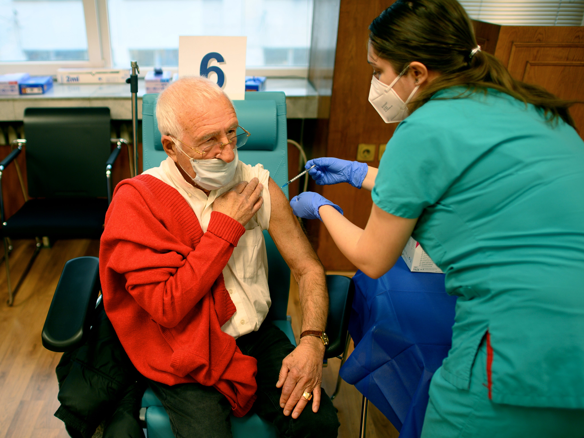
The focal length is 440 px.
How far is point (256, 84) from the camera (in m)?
2.664
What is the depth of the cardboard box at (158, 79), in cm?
262.9
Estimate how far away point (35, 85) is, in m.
2.691
